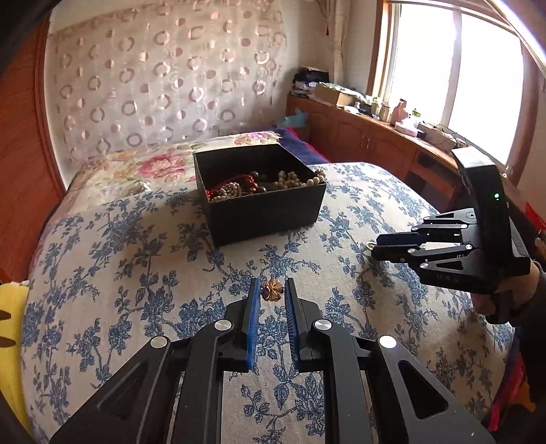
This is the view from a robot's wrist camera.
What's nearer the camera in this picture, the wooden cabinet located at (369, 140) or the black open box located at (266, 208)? The black open box.
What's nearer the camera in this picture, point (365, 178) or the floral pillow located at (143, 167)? Point (365, 178).
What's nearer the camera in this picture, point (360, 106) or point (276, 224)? Point (276, 224).
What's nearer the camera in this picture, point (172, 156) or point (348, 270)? Point (348, 270).
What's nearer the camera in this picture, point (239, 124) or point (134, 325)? Point (134, 325).
